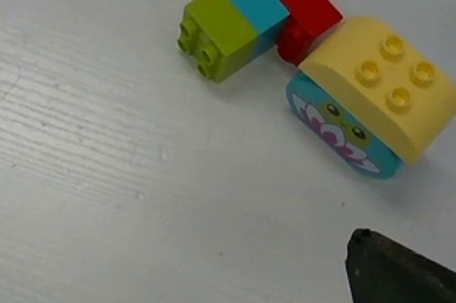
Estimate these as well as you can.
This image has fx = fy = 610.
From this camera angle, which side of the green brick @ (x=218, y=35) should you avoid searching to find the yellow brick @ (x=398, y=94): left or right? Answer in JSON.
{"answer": "left"}

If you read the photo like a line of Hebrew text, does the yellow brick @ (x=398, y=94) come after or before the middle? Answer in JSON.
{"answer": "before"}

